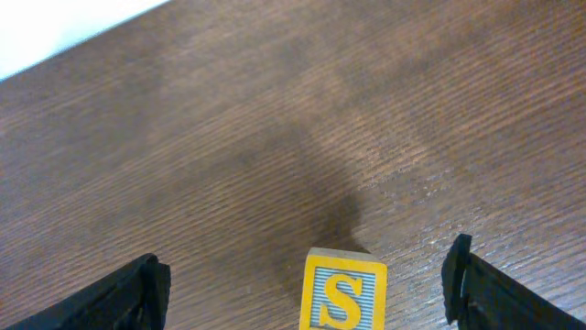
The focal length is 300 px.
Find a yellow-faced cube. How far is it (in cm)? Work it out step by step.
Location: (344, 280)
Edge pixels: (303, 288), (386, 293)
Size in the image = √((386 - 303)² + (293 - 288)²) = 83 px
Physical size ≈ 3.0 cm
Depth = focal length · physical size / size in the image = 300 · 3.0 / 83 = 10.8 cm
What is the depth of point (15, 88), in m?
0.179
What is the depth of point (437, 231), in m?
0.140
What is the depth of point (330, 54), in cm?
16.2
